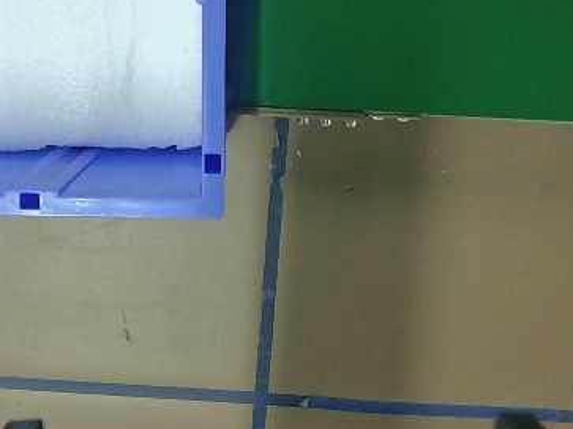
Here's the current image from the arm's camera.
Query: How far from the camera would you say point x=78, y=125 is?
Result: Around 464 millimetres
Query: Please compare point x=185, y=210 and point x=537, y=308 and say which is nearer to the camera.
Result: Point x=185, y=210
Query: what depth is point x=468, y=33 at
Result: Around 433 millimetres
